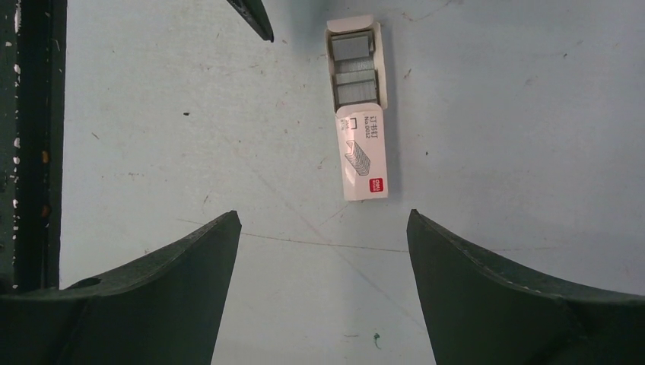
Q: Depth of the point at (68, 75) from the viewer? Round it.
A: around 24 cm
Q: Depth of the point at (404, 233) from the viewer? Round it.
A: around 23 cm
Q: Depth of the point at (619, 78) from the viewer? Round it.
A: around 20 cm
